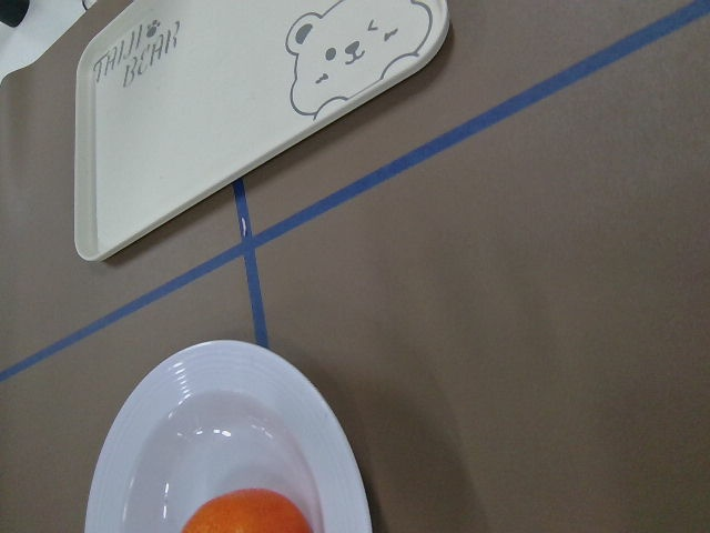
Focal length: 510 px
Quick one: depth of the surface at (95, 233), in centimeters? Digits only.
47.8
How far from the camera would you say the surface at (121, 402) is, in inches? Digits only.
16.1
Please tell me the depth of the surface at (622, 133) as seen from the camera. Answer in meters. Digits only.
0.256
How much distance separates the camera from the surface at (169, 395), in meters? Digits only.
0.335
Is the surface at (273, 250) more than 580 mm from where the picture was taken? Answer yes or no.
No
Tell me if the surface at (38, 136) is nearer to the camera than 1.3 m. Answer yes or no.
Yes
